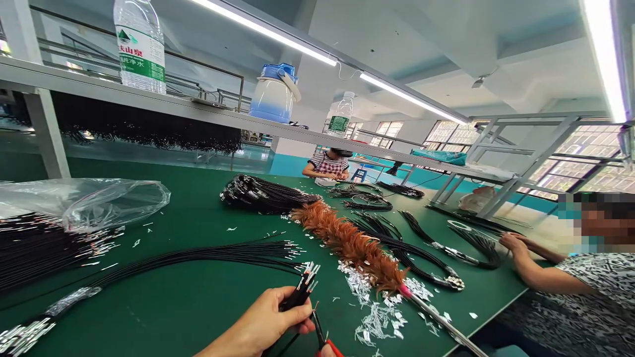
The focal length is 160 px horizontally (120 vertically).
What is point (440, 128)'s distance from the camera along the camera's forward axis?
21.859 ft

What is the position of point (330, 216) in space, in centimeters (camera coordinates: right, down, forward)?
(6.4, 19.3, 59.6)

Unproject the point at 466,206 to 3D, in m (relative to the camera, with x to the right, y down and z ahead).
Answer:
(1.493, 0.369, 1.516)

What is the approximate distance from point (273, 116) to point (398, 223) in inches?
34.77

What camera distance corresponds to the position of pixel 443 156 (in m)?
0.928

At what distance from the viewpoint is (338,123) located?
1.610 ft

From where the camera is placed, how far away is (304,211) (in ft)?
2.161

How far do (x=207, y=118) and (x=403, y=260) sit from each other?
0.794 metres

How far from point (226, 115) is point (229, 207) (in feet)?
1.601

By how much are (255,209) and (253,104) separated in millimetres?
514

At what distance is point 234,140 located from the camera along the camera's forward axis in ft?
5.749

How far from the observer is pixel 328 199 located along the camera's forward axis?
99.5 cm

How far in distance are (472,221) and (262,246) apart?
60.84 inches

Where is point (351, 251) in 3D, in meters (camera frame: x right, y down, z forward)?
(0.119, 0.300, 0.476)

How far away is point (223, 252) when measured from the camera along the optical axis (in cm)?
41.0

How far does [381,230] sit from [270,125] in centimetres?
71.8

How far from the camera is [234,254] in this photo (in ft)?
1.342

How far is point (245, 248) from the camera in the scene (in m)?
0.437
